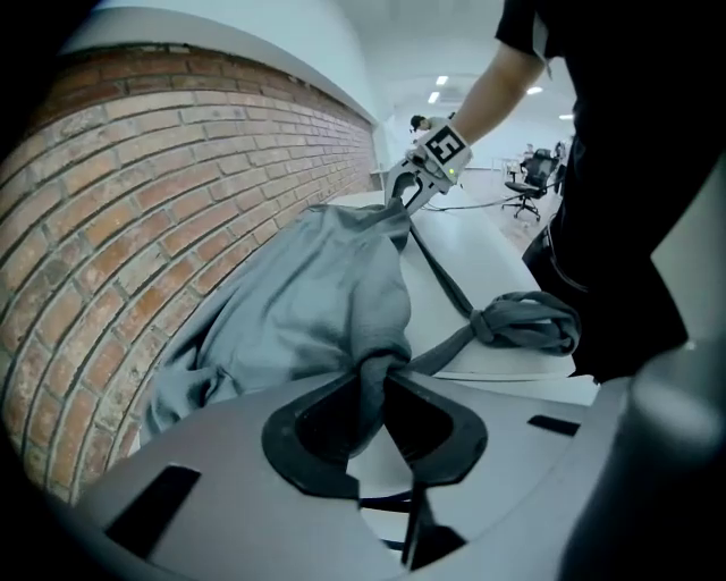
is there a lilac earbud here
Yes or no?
No.
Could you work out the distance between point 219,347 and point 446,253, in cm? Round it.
Estimated: 34 cm.
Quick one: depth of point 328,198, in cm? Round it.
92 cm from the camera.
